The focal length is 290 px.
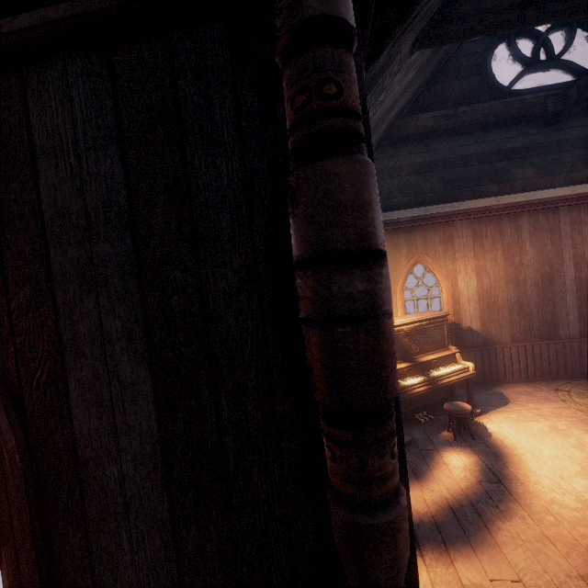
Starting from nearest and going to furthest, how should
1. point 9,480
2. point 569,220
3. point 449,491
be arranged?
point 9,480 < point 449,491 < point 569,220

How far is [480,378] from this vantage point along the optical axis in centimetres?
668

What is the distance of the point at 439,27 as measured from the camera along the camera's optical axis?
359 centimetres

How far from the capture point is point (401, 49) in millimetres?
3357

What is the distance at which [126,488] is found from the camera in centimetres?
117

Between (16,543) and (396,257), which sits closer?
(16,543)

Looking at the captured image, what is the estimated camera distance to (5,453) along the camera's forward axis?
113cm

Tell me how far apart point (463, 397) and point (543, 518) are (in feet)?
10.5

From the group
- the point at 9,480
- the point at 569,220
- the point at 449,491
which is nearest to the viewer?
the point at 9,480

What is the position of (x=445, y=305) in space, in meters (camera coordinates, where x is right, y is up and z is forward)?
(3.43, -0.26, 6.67)

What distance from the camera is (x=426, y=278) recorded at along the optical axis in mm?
41531

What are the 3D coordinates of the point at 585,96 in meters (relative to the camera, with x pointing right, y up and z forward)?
(5.29, 3.59, 5.34)

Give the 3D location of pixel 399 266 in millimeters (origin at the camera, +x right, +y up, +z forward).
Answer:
(2433, 627, 6801)

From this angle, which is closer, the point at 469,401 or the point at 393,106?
the point at 393,106

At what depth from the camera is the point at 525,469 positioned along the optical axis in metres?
3.84

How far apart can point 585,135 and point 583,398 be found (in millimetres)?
5457

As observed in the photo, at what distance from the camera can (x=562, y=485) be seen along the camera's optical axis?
3508 millimetres

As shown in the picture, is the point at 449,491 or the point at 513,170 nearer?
the point at 449,491

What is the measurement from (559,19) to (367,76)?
3.30 metres

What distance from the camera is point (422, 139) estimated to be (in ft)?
21.8

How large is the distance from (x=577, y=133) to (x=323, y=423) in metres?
8.98

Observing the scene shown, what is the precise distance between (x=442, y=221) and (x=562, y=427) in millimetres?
4297

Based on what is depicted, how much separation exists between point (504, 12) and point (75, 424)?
18.5ft
